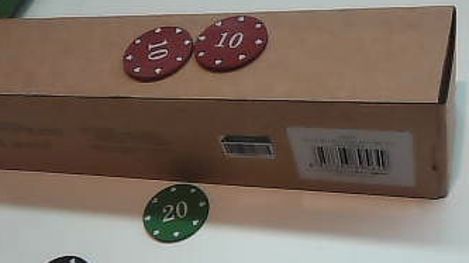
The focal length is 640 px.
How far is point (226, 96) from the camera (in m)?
0.31
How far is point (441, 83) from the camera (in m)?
0.28
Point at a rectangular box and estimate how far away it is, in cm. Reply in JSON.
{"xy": [203, 103], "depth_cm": 31.2}
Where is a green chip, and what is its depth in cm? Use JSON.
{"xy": [176, 210], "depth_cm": 36.0}
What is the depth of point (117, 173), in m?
0.39
